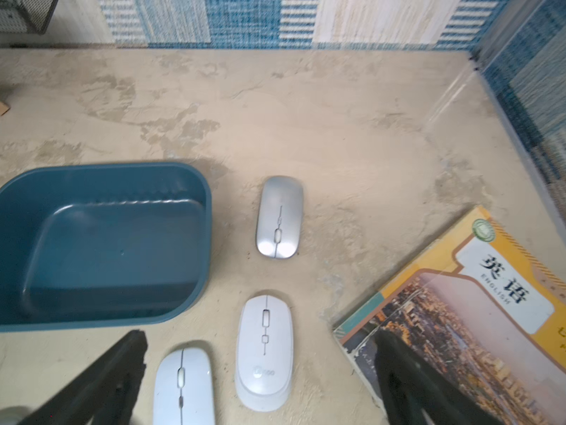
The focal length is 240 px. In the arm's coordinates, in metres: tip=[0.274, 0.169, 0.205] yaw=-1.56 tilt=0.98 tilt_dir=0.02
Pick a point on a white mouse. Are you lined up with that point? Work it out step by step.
White mouse: at (263, 374)
Going straight down, the gripper lands at: (262, 351)
Offset right in the image ≈ 0.001 m
Offset up in the image ≈ -0.017 m
Image right, in the arm's axes = (cos(yaw), sin(yaw)) = (cos(-1.56), sin(-1.56)) = (0.011, -1.000)
Image up, in the arm's axes = (-sin(yaw), cos(yaw)) = (1.000, 0.011)
Move = offset right × image right + offset up × image up = 0.001 × (0.011, -1.000) + (-0.017) × (1.000, 0.011) = (-0.017, -0.001) m
New position = tip + move = (0.274, 0.169) + (-0.017, -0.001) = (0.257, 0.168) m
Distance to move = √((-0.017)² + (-0.001)²) = 0.017 m
Lined up (within 0.02 m)? 0.017 < 0.02, so yes
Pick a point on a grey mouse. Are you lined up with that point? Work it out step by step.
Grey mouse: at (280, 214)
Going straight down, the gripper lands at: (262, 351)
Offset right in the image ≈ 0.021 m
Offset up in the image ≈ 0.143 m
Image right, in the arm's axes = (cos(yaw), sin(yaw)) = (cos(-1.56), sin(-1.56)) = (0.011, -1.000)
Image up, in the arm's axes = (-sin(yaw), cos(yaw)) = (1.000, 0.011)
Move = offset right × image right + offset up × image up = 0.021 × (0.011, -1.000) + 0.143 × (1.000, 0.011) = (0.143, -0.019) m
New position = tip + move = (0.274, 0.169) + (0.143, -0.019) = (0.417, 0.150) m
Distance to move = √(0.143² + (-0.019)²) = 0.144 m
Lined up (within 0.02 m)? 0.144 ≥ 0.02, so no
